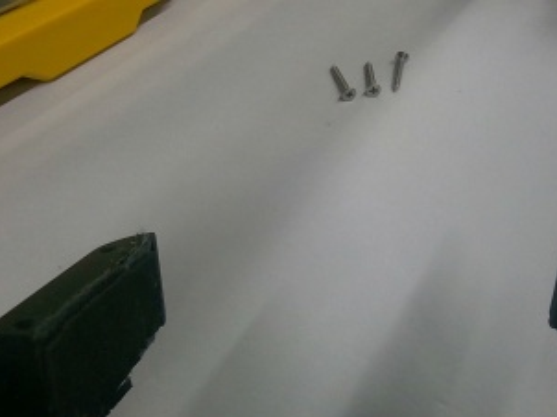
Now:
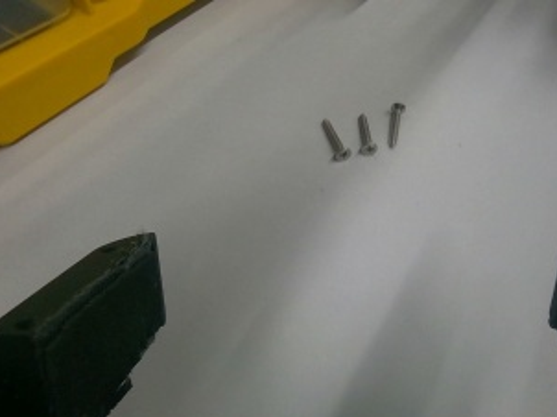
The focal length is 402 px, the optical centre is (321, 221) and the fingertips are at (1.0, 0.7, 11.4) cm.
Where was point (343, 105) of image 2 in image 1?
[350, 53]
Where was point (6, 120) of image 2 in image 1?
[49, 57]
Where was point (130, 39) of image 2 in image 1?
out of view
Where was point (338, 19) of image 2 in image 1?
out of view
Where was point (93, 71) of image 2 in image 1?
[124, 18]
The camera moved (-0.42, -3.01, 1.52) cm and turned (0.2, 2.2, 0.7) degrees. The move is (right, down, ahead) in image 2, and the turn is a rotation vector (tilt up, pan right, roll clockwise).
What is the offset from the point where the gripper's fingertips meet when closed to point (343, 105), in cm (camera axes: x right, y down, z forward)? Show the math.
Same point in image 1: (350, 53)
Lens distortion: small
Corrected for the turn = (350, 53) rotated by (-0.2, -2.2, -0.7) degrees = (332, 55)
Shift in y = 55 - 105 = -50 px
Pixels from centre = 55 - 221 = -166 px
Depth = (focal length · move down - pixels from centre · move ahead) / shift = (402 · (-3.01) - (-166) · 1.52) / (-50) = (-1210.02 - (-252.32)) / (-50) = -957.7 / (-50) = 19.2 cm
Right of the camera = (x - centre x) · depth / focal length = (343 - 321) · 19.2 / 402 = 1.1 cm
Down from the camera = (y - centre y) · depth / focal length = (105 - 221) · 19.2 / 402 = -5.5 cm
Offset = (right, down, depth) - fingertips = (1.1, -5.5, 19.2) - (1.0, 0.7, 11.4) = (0.1, -6.2, 7.8) cm
Between the fingers? no
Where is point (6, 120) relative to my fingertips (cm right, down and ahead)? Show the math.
Same point in image 1: (49, 57)
Lens distortion: small
Corrected for the turn = (49, 57) rotated by (-0.2, -2.2, -0.7) degrees = (24, 58)
Shift in y = 58 - 120 = -62 px
Pixels from centre = 58 - 221 = -163 px
Depth = (focal length · move down - pixels from centre · move ahead) / shift = (402 · (-3.01) - (-163) · 1.52) / (-62) = (-1210.02 - (-247.76)) / (-62) = -962.26 / (-62) = 15.5 cm
Right of the camera ≈ -12.3 cm
Down from the camera ≈ -3.9 cm
Offset = (right, down, depth) - fingertips = (-12.3, -3.9, 15.5) - (1.0, 0.7, 11.4) = (-13.3, -4.6, 4.1) cm
Between the fingers? no
